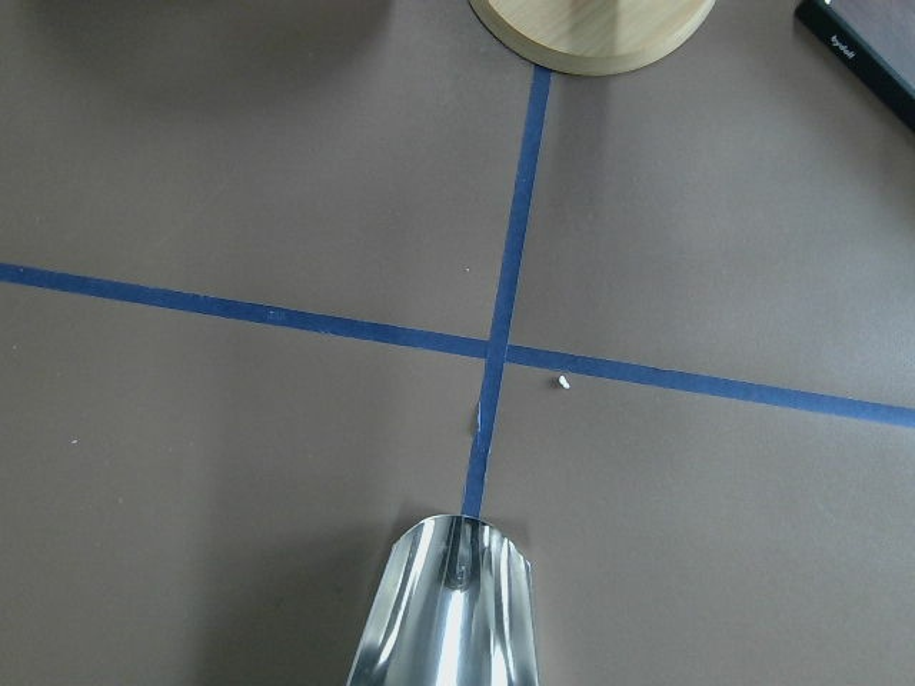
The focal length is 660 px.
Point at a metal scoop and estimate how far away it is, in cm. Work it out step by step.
Pixel: (449, 622)
Endpoints: (375, 600), (531, 600)
Size in pixels = 531 - 375 = 156 px
Actual size ≈ 8.0 cm
Distance from the camera = focal length * actual size / size in pixels = 660 * 8.0 / 156 = 33.8 cm
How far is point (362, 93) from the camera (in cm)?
36.2
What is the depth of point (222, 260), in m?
0.357
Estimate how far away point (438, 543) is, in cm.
33.9
